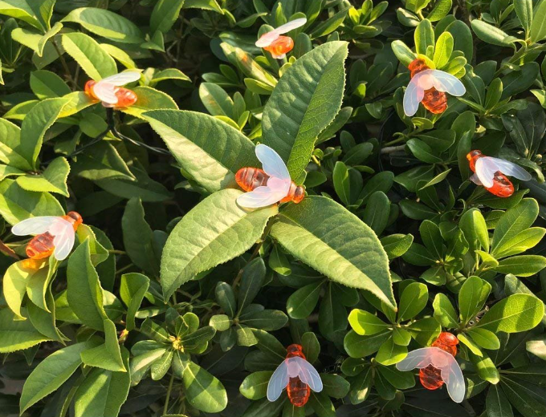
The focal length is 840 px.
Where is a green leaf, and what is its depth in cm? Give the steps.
Position in the image: (311, 109)
Opposite edges: (281, 157), (334, 42)
Apparent size = sqrt((334 - 281)^2 + (157 - 42)^2) = 127 px
Real size: about 7.1 cm
Distance from the camera = focal length * real size / apparent size = 840 * 7.1 / 127 = 47.0 cm
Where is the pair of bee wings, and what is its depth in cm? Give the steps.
Position in the image: (441, 364)
Opposite edges: (409, 352), (466, 388)
Apparent size = sqrt((466 - 409)^2 + (388 - 352)^2) = 67 px
Real size: about 3.7 cm
Distance from the camera = focal length * real size / apparent size = 840 * 3.7 / 67 = 46.4 cm
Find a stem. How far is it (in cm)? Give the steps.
Position in the image: (169, 394)
Opposite edges: (164, 414), (173, 372)
Apparent size = sqrt((173 - 164)^2 + (414 - 372)^2) = 43 px
Real size: about 2.7 cm
Distance from the camera = focal length * real size / apparent size = 840 * 2.7 / 43 = 52.7 cm
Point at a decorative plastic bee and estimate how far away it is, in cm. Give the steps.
Position in the image: (49, 235)
Opposite edges: (13, 233), (81, 223)
Apparent size = sqrt((81 - 13)^2 + (233 - 223)^2) = 69 px
Real size: about 4.1 cm
Distance from the camera = focal length * real size / apparent size = 840 * 4.1 / 69 = 49.9 cm
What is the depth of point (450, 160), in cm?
52.6
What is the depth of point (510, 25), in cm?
55.1
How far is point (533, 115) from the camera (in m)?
0.528
